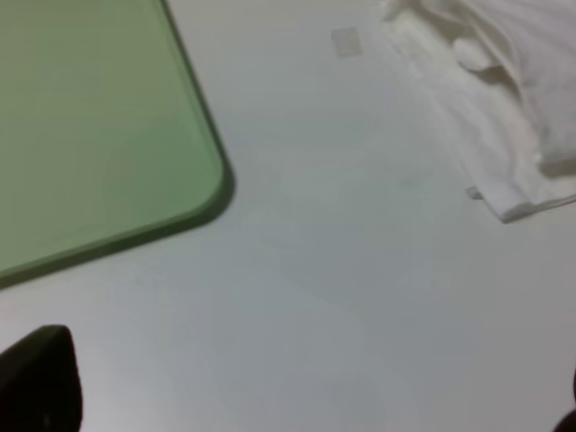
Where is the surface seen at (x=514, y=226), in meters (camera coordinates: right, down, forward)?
(0.145, 0.007, 0.398)

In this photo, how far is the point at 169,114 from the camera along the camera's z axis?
1.482 ft

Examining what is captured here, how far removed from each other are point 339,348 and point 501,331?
9.6 cm

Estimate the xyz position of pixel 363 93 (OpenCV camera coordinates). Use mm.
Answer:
(55, -90, 454)

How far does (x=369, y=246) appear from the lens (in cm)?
39.6

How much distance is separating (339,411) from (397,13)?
1.024ft

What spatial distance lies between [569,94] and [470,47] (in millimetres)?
78

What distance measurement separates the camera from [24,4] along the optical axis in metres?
0.509

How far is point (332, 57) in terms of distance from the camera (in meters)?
0.476

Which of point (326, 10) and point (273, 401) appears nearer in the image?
point (273, 401)

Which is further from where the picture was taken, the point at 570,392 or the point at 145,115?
the point at 145,115

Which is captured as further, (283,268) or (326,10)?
(326,10)

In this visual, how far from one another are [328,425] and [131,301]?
139 millimetres

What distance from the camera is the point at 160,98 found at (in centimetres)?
46.0

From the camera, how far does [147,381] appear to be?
1.183ft

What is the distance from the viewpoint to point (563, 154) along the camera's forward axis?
16.50 inches

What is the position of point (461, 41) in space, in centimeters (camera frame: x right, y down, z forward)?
(12.1, -12.2, 43.5)

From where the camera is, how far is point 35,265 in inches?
15.43

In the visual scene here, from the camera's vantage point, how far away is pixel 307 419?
34.8cm

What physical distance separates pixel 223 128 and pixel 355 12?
0.150 m

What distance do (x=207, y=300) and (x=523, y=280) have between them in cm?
19.4
